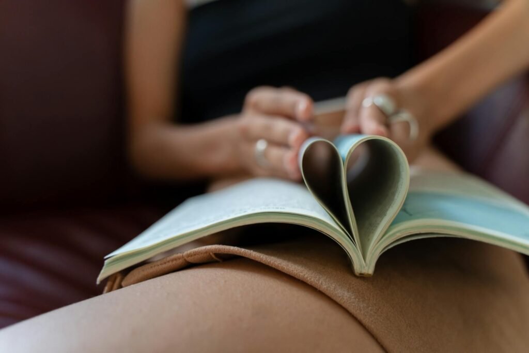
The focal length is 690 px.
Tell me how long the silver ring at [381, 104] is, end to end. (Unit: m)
0.024 m

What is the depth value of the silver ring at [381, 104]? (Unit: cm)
49.7 cm

